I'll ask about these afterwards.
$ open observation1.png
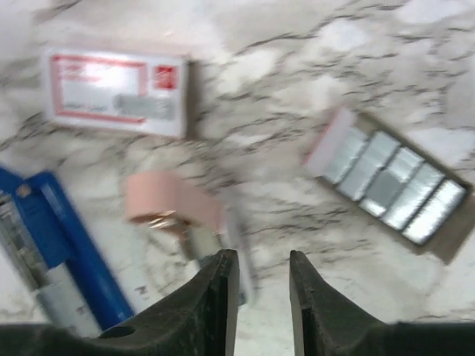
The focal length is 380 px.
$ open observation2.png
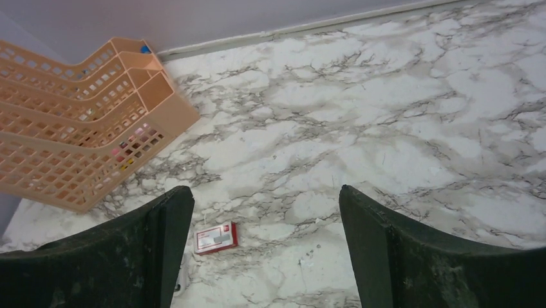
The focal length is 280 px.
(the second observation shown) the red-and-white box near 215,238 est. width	37 mm
